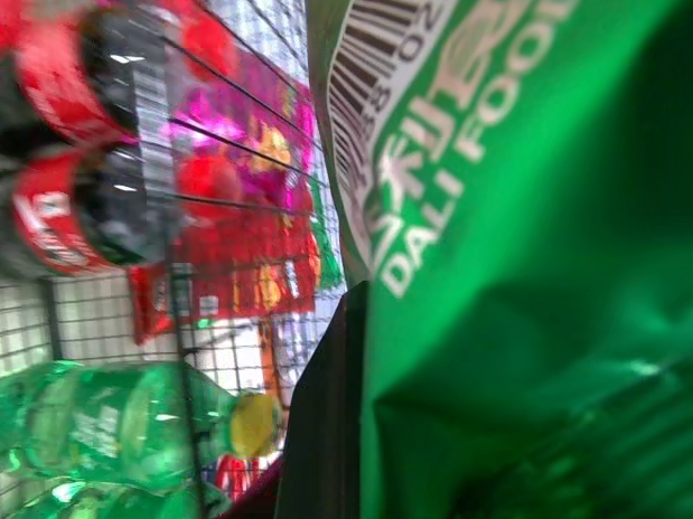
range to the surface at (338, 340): 3 in
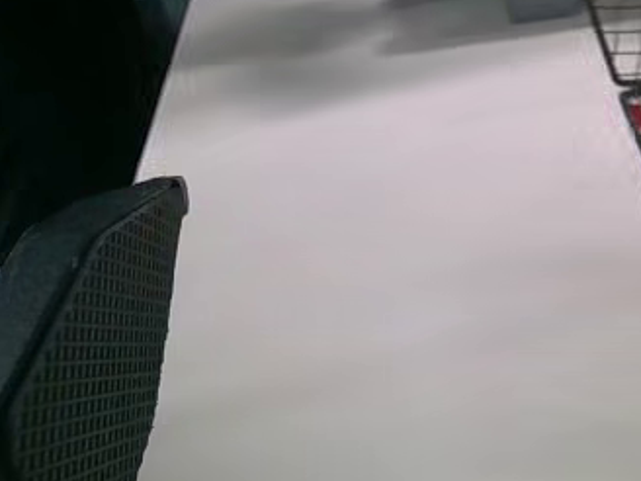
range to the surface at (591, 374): 10 in
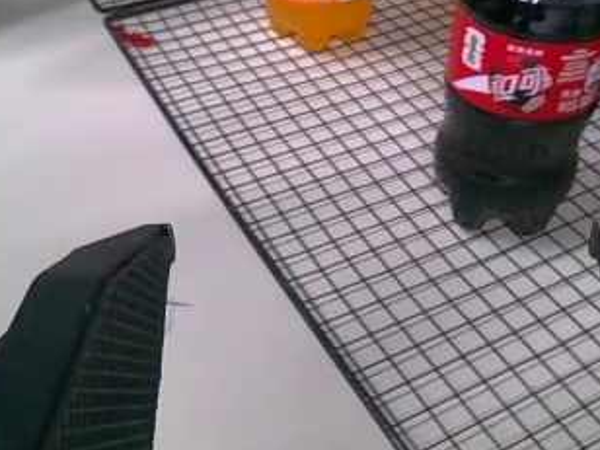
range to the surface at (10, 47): 17 in
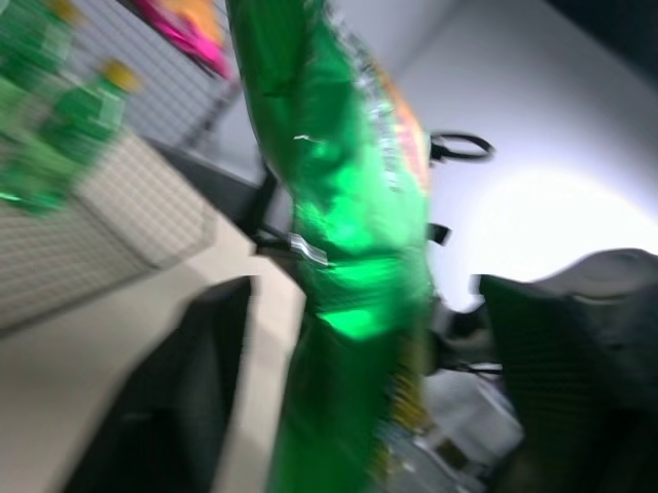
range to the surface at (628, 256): 13 in
